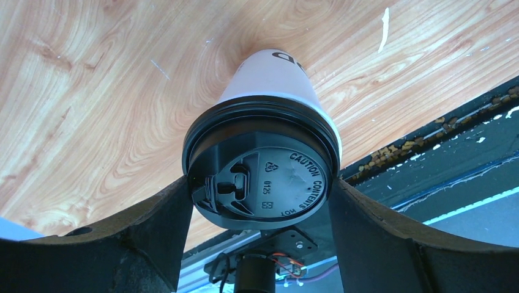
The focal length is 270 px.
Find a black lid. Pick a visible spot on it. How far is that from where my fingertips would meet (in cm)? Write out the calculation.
Where the fingertips would meet: pixel (261, 180), depth ≈ 14.9 cm
Black lid: pixel (260, 162), depth ≈ 12.9 cm
Forward = object depth − fingertip depth = 12.9 − 14.9 = -2.0 cm
Right of the fingertips ≈ 0.0 cm
Down from the fingertips ≈ -1.1 cm
Total distance = √(forward² + right² + down²) = √((-2.0)² + 0.0² + (-1.1)²) = 2.3 cm
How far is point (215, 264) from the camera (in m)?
0.453
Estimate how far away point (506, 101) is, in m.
0.255
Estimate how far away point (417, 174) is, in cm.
30.9
